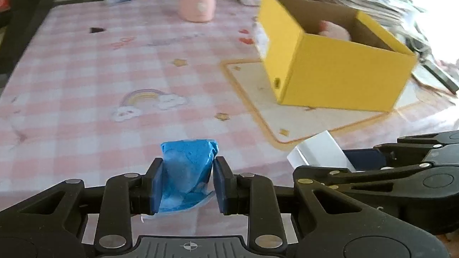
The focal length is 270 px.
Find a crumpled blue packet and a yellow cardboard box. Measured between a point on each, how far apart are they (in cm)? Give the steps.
Crumpled blue packet: at (186, 174), depth: about 13.8 cm
Yellow cardboard box: at (333, 64), depth: about 32.8 cm
Difference in the image plane: about 21.6 cm
Depth difference = 32.8 - 13.8 = 19.0 cm
Distance = sqrt(difference in the image plane^2 + depth difference^2) = sqrt(21.6^2 + 19.0^2) = 28.8 cm
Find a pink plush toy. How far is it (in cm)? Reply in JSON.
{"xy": [335, 29], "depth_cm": 47.2}
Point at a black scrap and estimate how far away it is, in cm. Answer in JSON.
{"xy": [96, 29], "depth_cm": 53.1}
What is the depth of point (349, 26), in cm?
51.4
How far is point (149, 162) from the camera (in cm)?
28.7
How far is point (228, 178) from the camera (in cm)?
10.8
